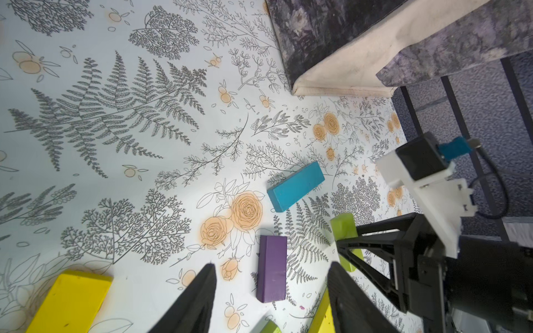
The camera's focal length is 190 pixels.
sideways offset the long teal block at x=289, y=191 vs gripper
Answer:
For the fingers to line up with the long teal block at x=289, y=191, the hand should shift 26 millimeters right.
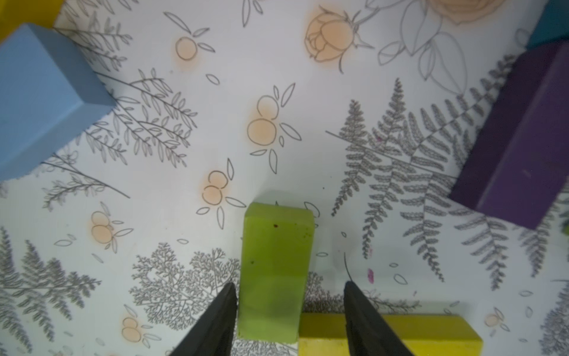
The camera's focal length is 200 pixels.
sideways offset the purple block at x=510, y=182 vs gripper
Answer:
For the fingers to line up with the purple block at x=510, y=182, the hand should shift 87 millimeters right.
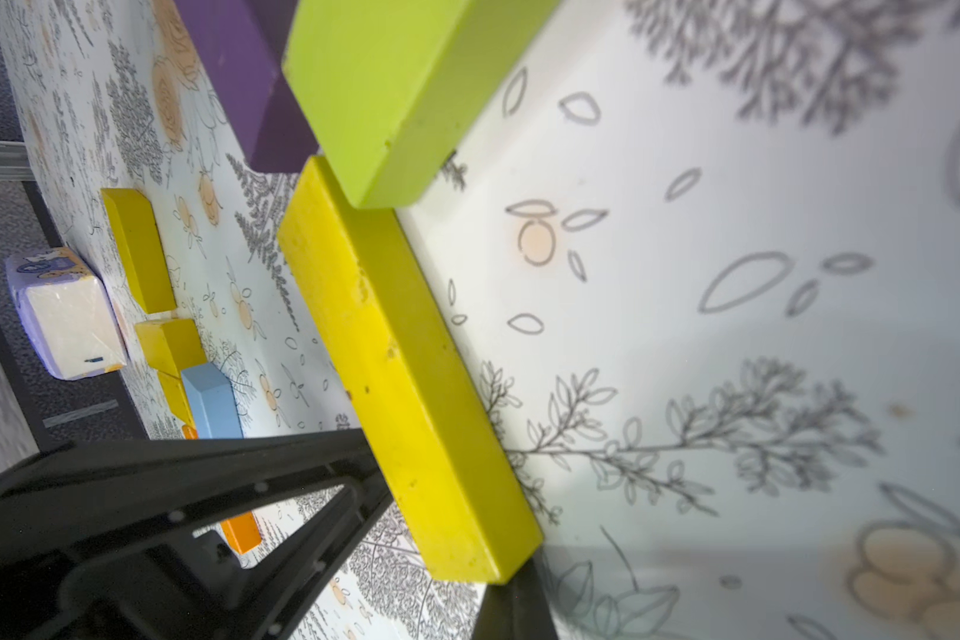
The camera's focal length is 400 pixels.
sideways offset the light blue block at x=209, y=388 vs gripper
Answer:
For the fingers to line up with the light blue block at x=209, y=388, the hand should shift 158 millimeters left.
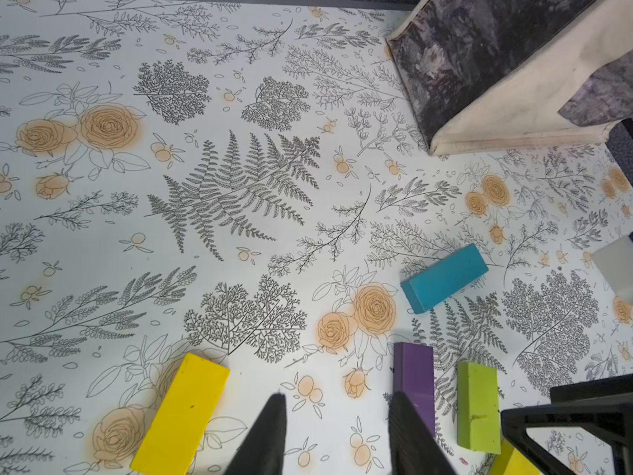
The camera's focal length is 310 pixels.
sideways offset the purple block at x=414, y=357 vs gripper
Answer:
For the fingers to line up with the purple block at x=414, y=357, the hand should shift 65 millimeters right.
